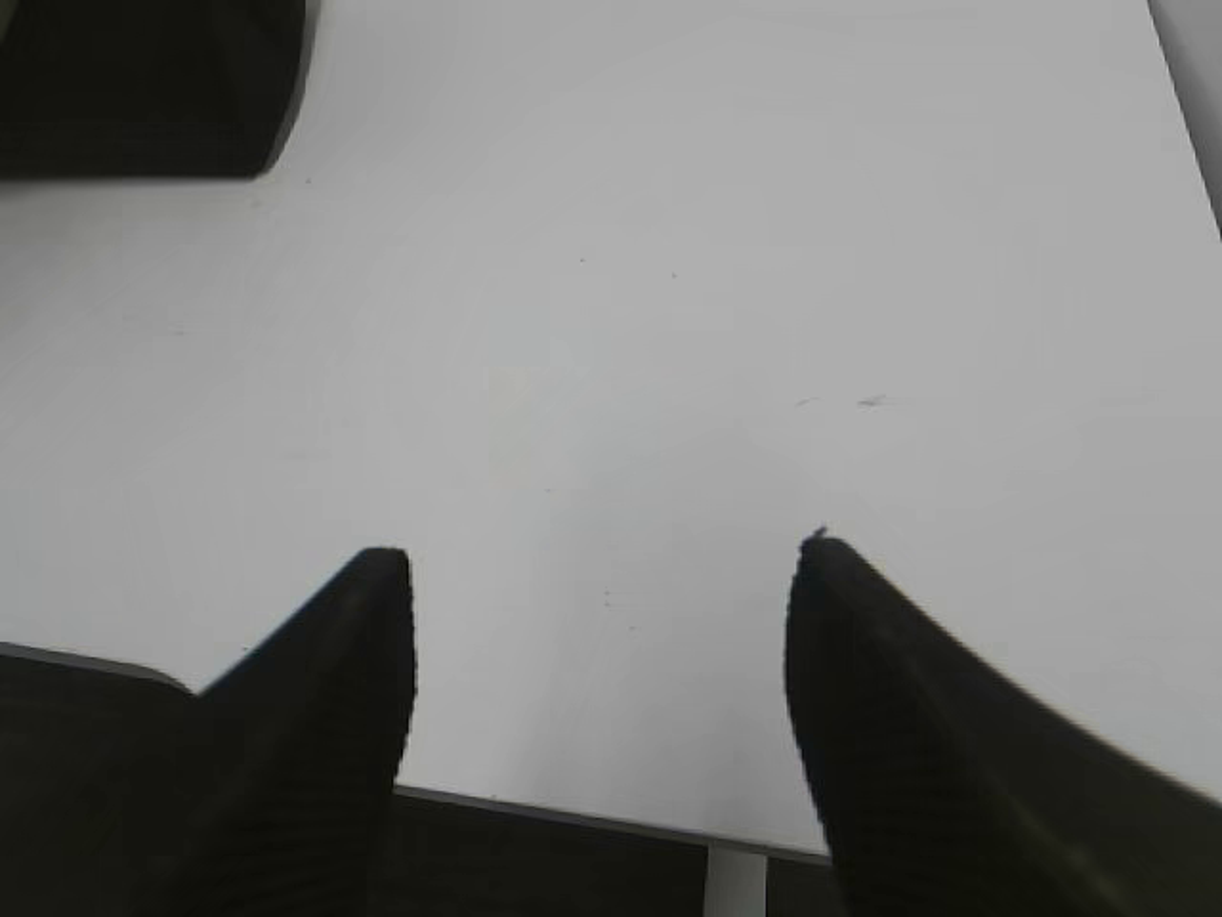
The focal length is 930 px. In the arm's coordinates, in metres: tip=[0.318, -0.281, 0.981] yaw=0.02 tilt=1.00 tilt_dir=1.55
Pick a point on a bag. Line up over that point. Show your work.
Bag: pixel (144, 79)
Spot straight below the gripper: (562, 871)
Error right in the picture ≈ -0.183 m
Error up in the picture ≈ 0.305 m
Picture right, in the arm's axes = (cos(yaw), sin(yaw)) = (cos(0.02), sin(0.02)) = (1.000, 0.020)
Picture up, in the arm's axes = (-sin(yaw), cos(yaw)) = (-0.020, 1.000)
Move = error right × picture right + error up × picture up = -0.183 × (1.000, 0.020) + 0.305 × (-0.020, 1.000) = (-0.189, 0.301) m
Target = tip + move = (0.318, -0.281) + (-0.189, 0.301) = (0.129, 0.020) m
Distance to move = √((-0.189)² + 0.301²) = 0.355 m
Lined up before moving (within 0.02 m)? 0.355 ≥ 0.02, so no
